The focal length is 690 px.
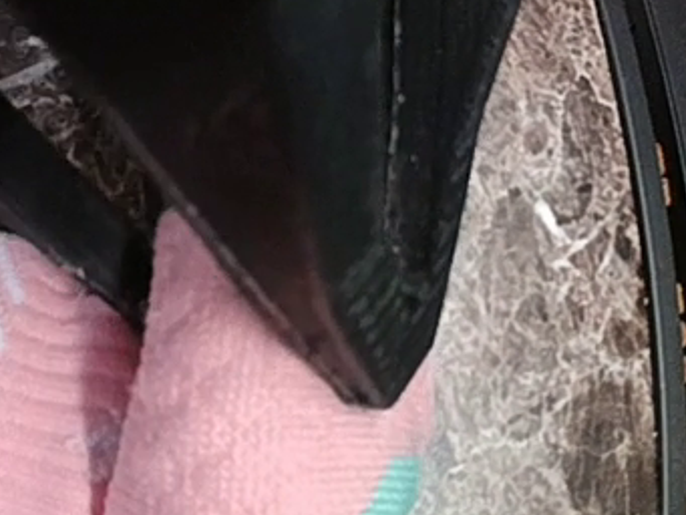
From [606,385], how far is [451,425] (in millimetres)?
39

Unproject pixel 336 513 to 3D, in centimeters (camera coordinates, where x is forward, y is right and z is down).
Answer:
(7.8, 0.0, 3.0)

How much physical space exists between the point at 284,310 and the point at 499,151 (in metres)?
0.10

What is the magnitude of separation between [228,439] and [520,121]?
0.11 meters

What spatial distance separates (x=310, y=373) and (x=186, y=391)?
0.048ft

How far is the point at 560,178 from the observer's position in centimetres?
15.2

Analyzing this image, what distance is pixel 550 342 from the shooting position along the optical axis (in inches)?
5.62

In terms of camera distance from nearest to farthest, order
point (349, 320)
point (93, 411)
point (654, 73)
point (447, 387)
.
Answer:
point (349, 320), point (93, 411), point (447, 387), point (654, 73)

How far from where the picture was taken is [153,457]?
0.08 m

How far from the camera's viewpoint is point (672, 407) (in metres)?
0.15

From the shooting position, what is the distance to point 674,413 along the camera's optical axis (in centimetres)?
14.9

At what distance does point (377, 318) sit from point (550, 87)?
11.2 cm

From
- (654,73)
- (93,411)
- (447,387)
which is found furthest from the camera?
(654,73)

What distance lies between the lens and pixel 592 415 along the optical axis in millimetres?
142

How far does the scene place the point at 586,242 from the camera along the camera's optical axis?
15.1 cm

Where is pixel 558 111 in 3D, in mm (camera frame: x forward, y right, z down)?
(157, 51, -34)

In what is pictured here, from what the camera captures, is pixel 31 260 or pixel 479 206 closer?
pixel 31 260

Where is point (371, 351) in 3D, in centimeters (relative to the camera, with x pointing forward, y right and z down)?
(7.0, 0.3, 0.9)

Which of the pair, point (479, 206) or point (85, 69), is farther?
point (479, 206)

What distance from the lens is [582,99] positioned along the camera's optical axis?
16.0 cm

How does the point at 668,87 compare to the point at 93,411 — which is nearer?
the point at 93,411

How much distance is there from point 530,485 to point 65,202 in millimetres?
105

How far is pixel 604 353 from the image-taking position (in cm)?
14.6
